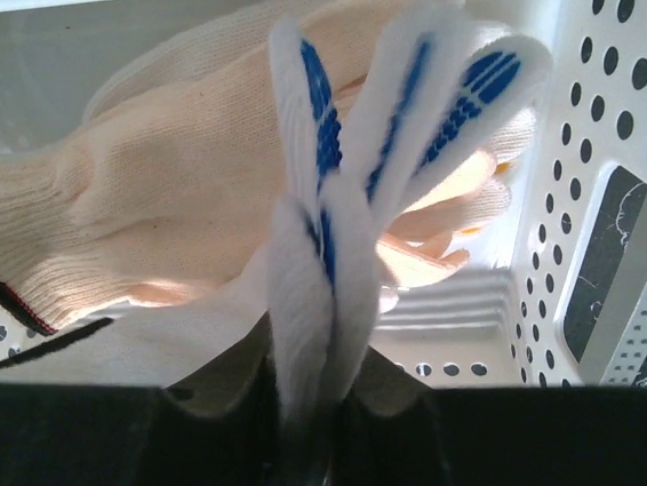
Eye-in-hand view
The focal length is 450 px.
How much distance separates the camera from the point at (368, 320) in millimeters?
92mm
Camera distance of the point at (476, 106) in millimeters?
119mm
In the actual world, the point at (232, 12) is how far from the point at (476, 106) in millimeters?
103mm
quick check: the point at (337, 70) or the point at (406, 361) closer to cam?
the point at (337, 70)
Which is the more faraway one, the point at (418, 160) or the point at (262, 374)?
the point at (418, 160)
